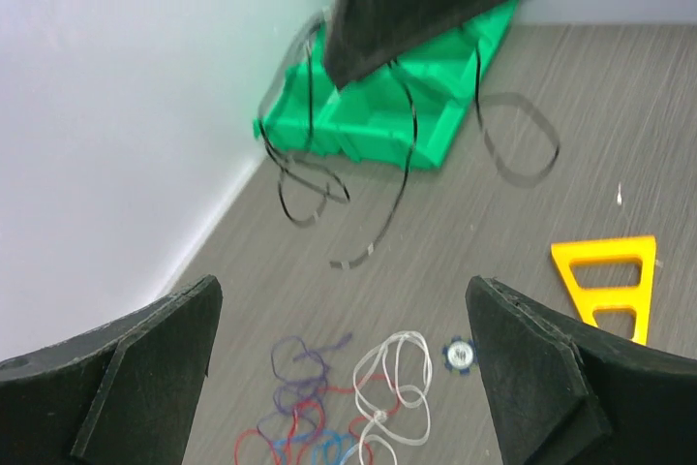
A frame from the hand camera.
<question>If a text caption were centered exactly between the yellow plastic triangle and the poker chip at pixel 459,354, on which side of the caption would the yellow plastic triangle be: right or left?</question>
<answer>Right.</answer>
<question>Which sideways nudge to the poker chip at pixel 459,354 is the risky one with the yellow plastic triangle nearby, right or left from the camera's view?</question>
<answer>Right.</answer>
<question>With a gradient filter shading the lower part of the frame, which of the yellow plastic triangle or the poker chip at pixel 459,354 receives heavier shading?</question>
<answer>The poker chip.</answer>
